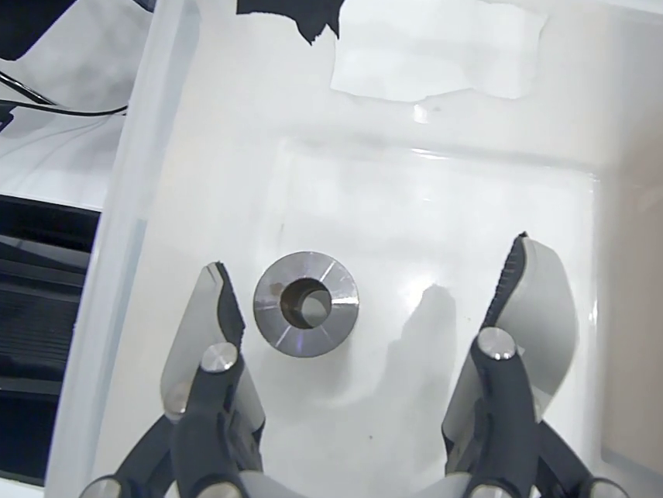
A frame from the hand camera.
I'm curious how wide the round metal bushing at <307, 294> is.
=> 3.7 cm
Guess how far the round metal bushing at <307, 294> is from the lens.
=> 13.7 cm
